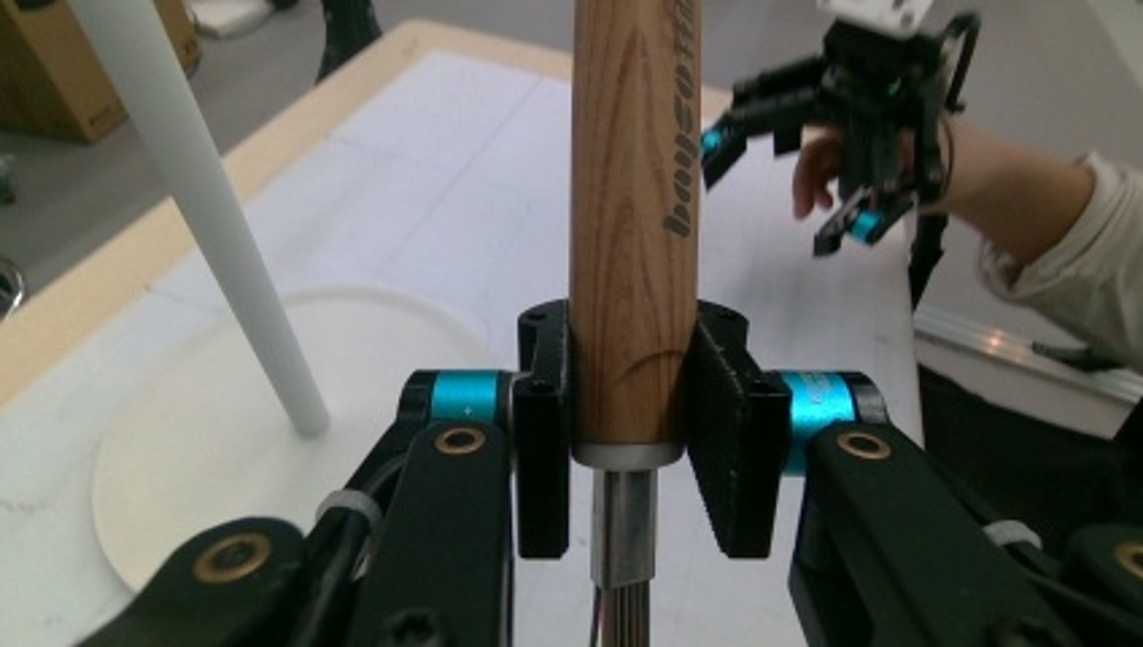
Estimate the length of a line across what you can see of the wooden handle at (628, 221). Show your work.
Real span ≈ 2.0 cm
Endpoints: (574, 221), (697, 223)
Span in the image = √((697 - 574)² + (223 - 221)²) = 123 px
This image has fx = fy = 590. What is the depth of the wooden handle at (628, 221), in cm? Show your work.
Depth = focal length · real span / span in the image = 590 · 2.0 / 123 = 9.6 cm
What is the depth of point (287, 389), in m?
0.287
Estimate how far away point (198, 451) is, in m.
0.305
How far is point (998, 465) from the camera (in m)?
0.440
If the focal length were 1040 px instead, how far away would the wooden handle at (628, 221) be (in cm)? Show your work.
Depth = focal length · real span / span in the image = 1040 · 2.0 / 123 = 16.9 cm
